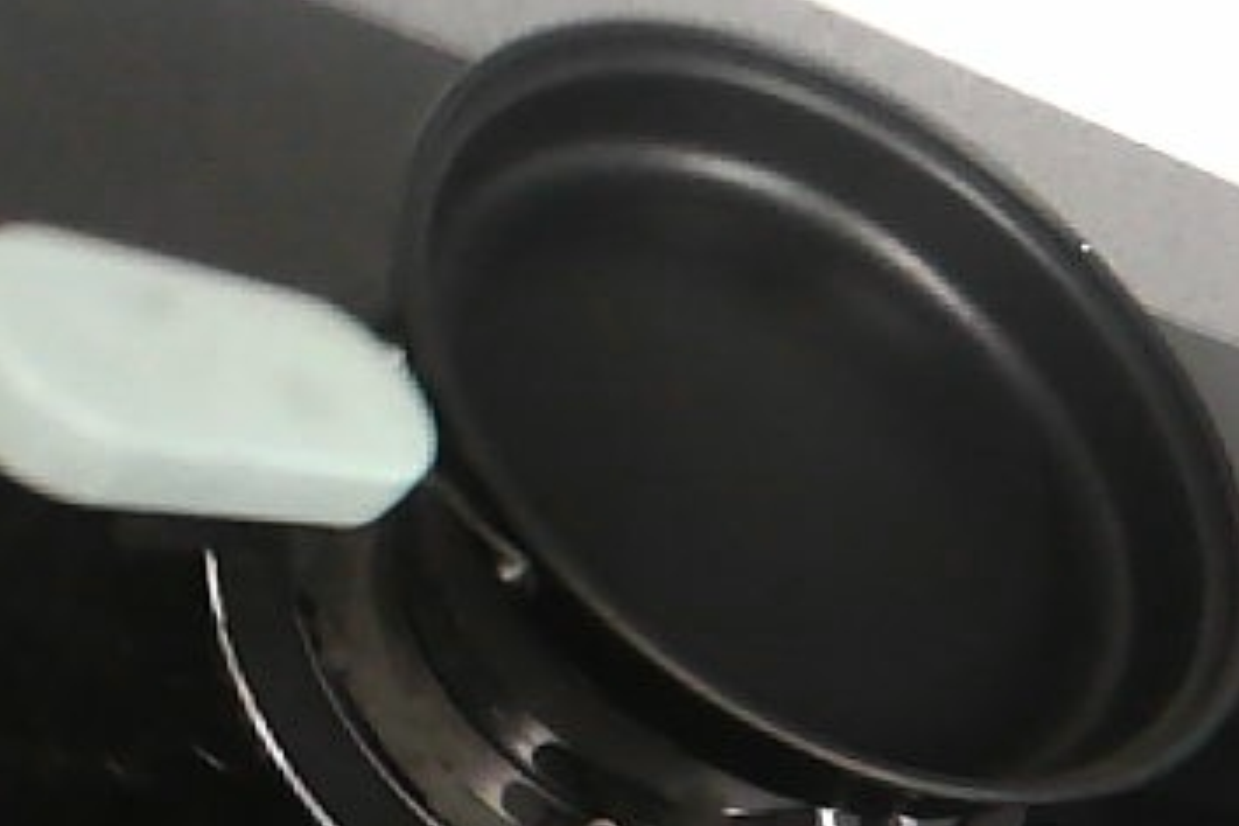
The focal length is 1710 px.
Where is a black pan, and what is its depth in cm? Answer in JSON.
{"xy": [862, 481], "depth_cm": 32.9}
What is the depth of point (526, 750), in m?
0.31
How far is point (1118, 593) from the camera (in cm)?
32.5
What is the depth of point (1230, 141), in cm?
61.6
